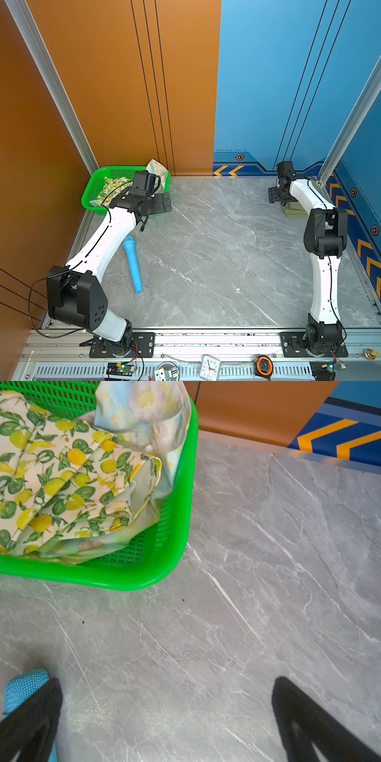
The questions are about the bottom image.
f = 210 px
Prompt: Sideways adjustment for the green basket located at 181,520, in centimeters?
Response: 1.3 cm right.

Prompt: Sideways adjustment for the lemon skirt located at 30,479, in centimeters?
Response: 15.4 cm left.

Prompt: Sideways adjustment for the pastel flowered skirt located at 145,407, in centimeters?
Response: 3.2 cm left.

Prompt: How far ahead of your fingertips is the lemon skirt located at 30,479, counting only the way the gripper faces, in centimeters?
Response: 19.1 cm.

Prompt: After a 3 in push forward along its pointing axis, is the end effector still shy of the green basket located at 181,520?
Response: Yes.

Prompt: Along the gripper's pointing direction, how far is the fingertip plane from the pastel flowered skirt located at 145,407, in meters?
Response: 0.279 m.

